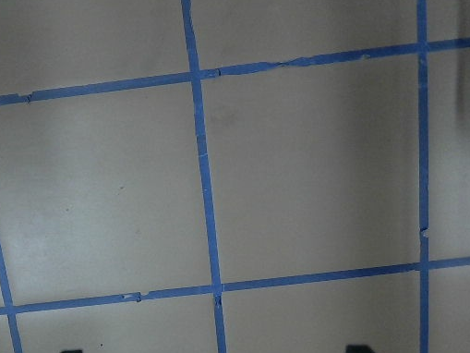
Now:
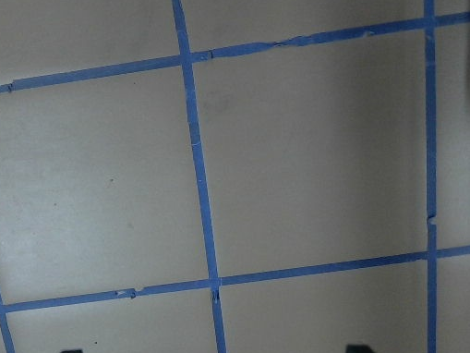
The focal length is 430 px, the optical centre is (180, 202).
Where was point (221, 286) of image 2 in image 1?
[223, 292]
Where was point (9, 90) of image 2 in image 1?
[28, 100]
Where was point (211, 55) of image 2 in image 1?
[219, 73]
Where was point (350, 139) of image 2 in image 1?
[348, 155]
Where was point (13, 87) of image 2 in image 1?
[32, 98]
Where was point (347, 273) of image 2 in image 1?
[344, 281]
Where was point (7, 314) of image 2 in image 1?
[17, 315]
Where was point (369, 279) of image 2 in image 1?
[365, 288]
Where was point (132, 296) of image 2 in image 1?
[138, 299]
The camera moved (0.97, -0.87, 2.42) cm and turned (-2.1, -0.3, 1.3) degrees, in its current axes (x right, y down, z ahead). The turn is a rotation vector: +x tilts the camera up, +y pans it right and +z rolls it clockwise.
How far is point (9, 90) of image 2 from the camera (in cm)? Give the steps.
In image 1: (28, 100)
Lens distortion: small
Without the rotation = (28, 100) rotated by (2.1, 0.3, -1.3) degrees = (27, 87)
Parallax in x = 27 - 9 = 18 px
Pixels from centre = 27 - 180 = -153 px
Depth = (focal length * move right - pixels from centre * move ahead) / parallax = (430 * 0.97 - (-153) * 2.42) / 18 = (417.1 - (-370.26)) / 18 = 787.36 / 18 = 43.7 cm
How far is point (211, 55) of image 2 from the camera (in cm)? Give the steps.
In image 1: (219, 73)
Lens distortion: small
Without the rotation = (219, 73) rotated by (2.1, 0.3, -1.3) degrees = (219, 55)
Parallax in x = 219 - 211 = 8 px, too small to triangulate
Depth ≈ 42.3 cm
